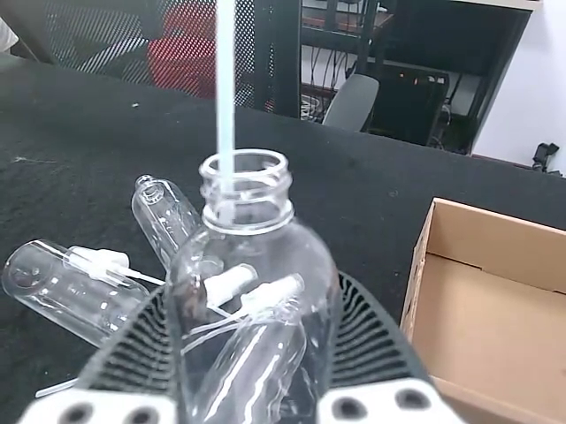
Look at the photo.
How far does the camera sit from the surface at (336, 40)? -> Approx. 1.107 metres
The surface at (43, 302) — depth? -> Approx. 0.261 metres
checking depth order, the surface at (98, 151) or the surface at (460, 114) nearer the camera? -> The surface at (98, 151)
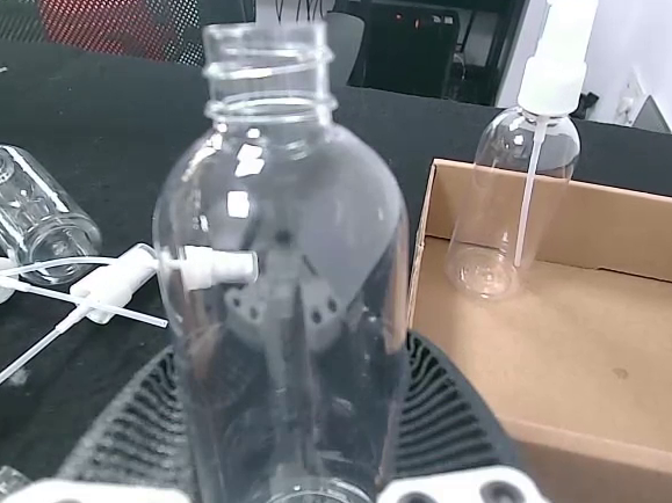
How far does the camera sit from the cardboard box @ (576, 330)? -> Approx. 0.293 metres
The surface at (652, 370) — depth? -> Approx. 0.284 metres
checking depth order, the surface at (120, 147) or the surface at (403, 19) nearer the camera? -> The surface at (120, 147)
